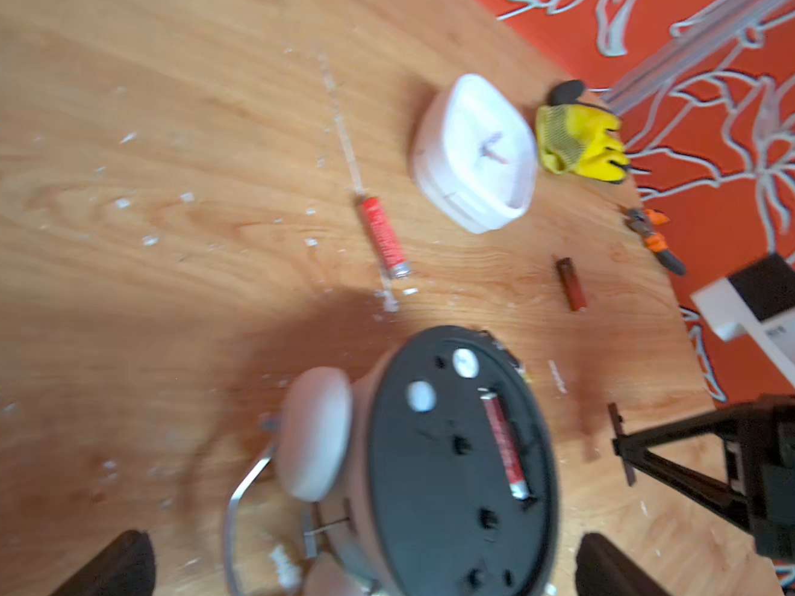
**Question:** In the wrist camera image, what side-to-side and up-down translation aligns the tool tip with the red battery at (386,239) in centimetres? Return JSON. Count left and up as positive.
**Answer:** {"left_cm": -0.7, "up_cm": 2.1}

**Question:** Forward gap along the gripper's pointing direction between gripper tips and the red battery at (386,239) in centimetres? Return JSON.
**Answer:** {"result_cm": 17.7}

